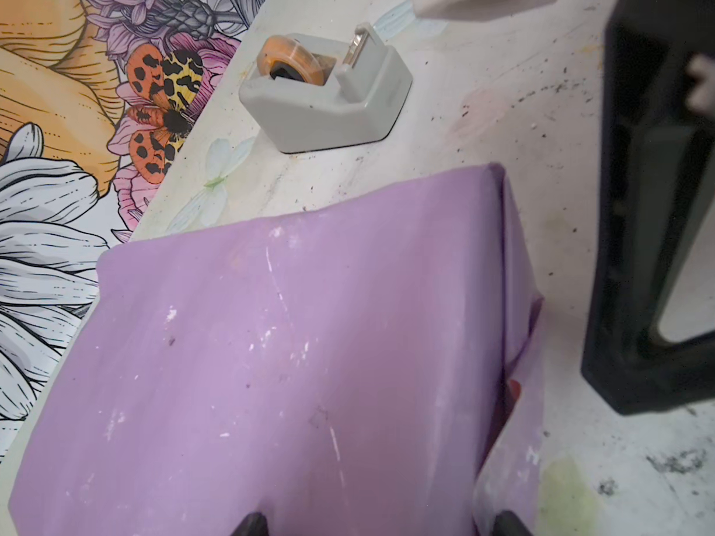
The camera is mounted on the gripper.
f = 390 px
[request] How far is the tape dispenser from where the picture was taken?
A) 9.1 centimeters B) 15.2 centimeters C) 25.4 centimeters
[reply] C
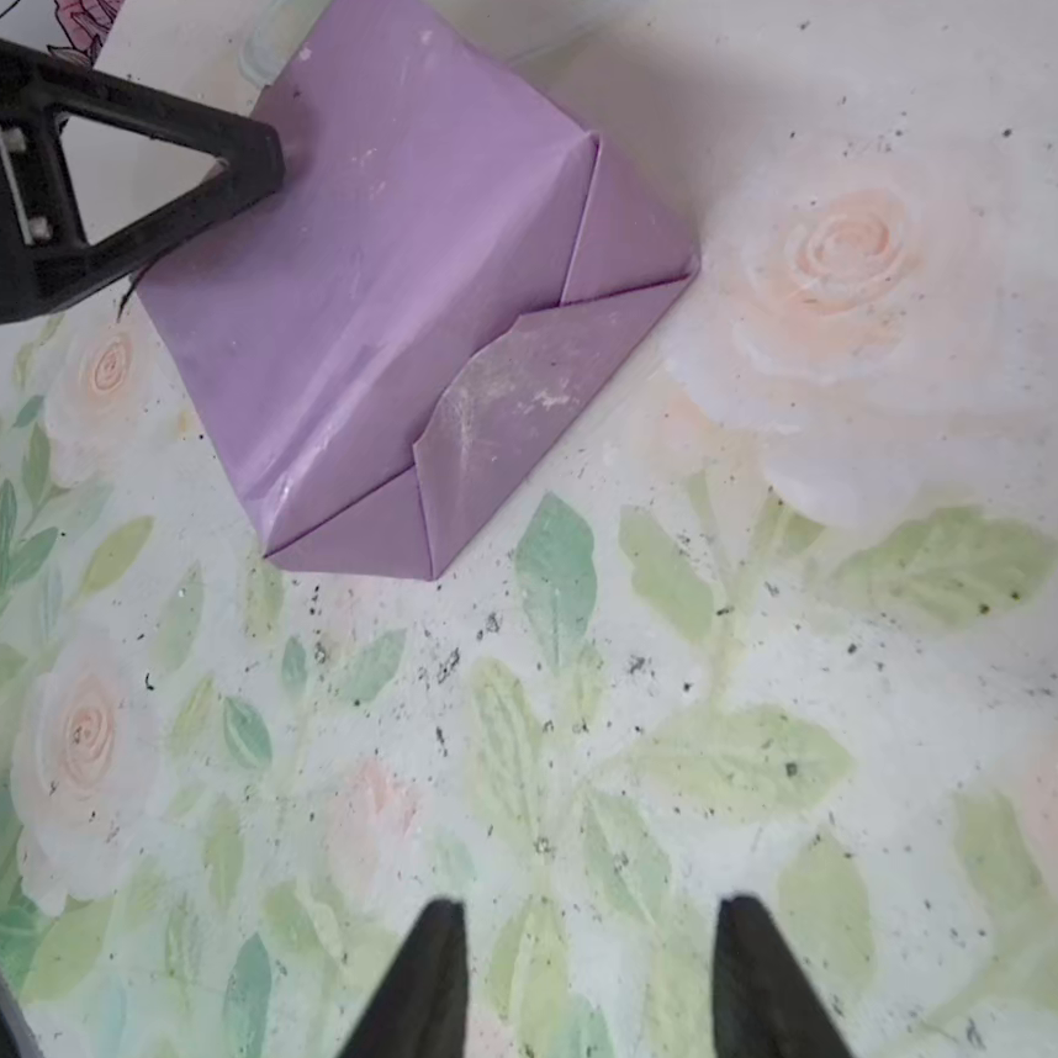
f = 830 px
[request] How far is the gift box from where the picture was taken?
A) 13.2 centimeters B) 8.1 centimeters C) 21.6 centimeters D) 35.2 centimeters
[reply] C
